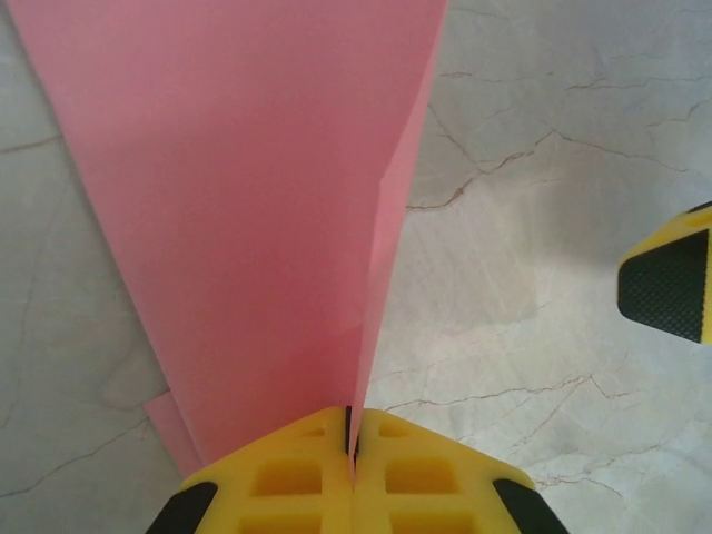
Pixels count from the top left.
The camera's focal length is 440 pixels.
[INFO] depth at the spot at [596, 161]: 150mm
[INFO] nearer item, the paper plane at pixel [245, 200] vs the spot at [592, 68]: The paper plane at pixel [245, 200]
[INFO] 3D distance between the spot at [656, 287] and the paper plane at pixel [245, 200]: 103mm
